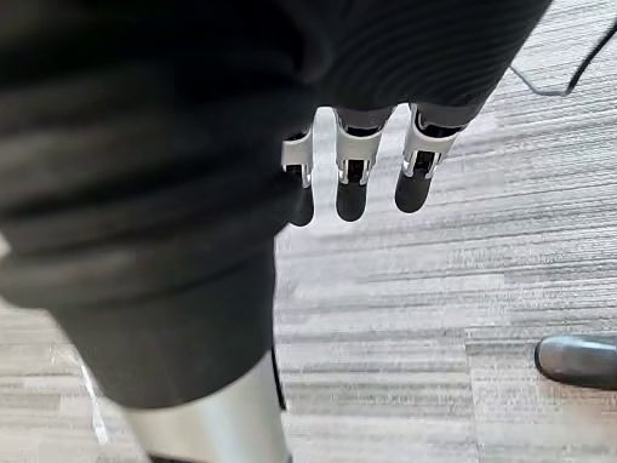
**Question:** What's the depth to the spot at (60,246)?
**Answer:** Looks like 2.0 in.

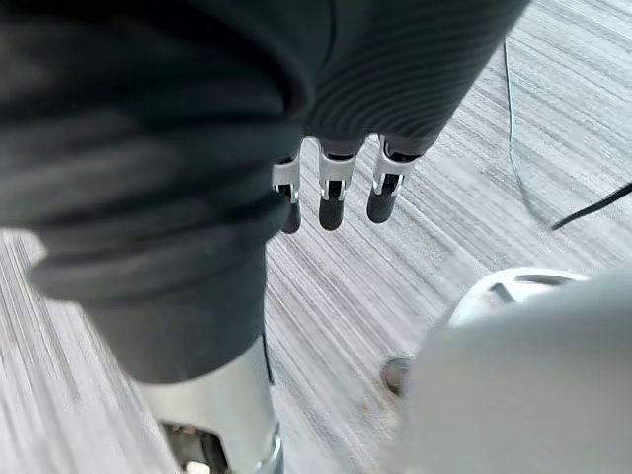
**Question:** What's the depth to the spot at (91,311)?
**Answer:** Looks like 1.9 in.

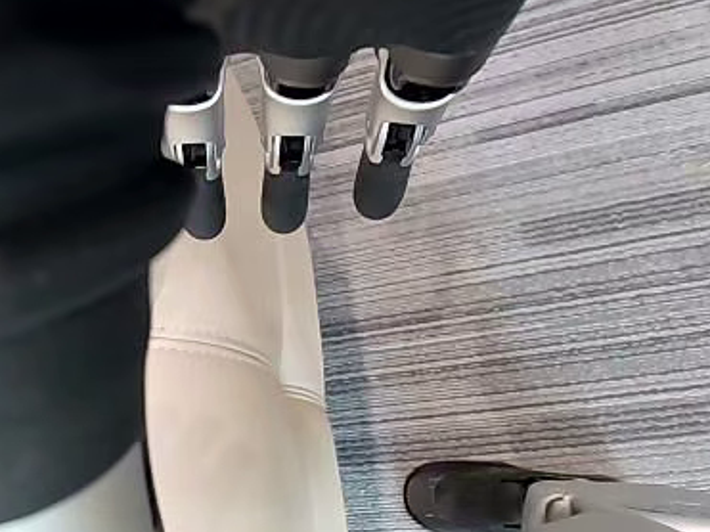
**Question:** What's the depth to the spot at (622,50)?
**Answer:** Looks like 26.1 in.

